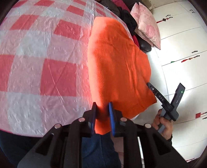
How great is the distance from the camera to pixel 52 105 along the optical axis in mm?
92

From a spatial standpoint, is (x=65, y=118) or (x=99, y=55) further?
(x=99, y=55)

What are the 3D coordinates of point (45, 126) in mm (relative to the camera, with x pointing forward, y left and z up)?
(76, 79, -56)

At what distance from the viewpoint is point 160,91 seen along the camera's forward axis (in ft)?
2.83

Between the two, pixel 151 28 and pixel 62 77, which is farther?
pixel 151 28

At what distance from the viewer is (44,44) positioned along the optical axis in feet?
0.31

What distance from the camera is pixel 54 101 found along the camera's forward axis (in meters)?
0.10

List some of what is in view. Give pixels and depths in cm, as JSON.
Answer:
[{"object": "checked tablecloth", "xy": [45, 58], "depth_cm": 9.6}, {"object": "orange pants", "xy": [116, 64], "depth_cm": 15.0}]

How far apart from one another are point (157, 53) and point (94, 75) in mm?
1204

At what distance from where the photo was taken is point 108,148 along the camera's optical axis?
18.5 cm

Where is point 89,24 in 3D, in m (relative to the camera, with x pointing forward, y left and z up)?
(0.176, 0.038, 0.170)

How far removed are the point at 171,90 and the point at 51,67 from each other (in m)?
1.17

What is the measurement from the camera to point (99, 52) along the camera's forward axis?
127 mm

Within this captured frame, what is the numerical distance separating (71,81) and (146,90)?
0.23 m

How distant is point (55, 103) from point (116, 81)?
0.350 ft

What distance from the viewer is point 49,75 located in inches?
3.84

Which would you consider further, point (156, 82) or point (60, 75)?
point (156, 82)

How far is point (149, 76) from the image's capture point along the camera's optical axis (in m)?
0.28
